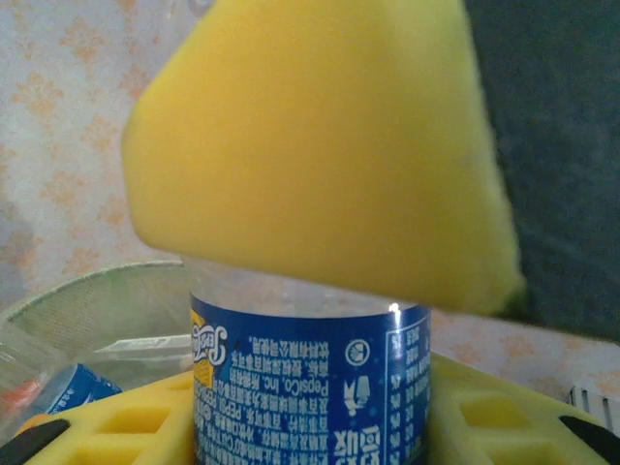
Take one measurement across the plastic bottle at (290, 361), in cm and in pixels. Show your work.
True size: about 4.0 cm
Edge pixels: (194, 361), (429, 361)
Size in the image = 429 - 194 = 235 px
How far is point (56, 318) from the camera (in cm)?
35.7
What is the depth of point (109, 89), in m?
0.539
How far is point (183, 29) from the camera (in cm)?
61.6
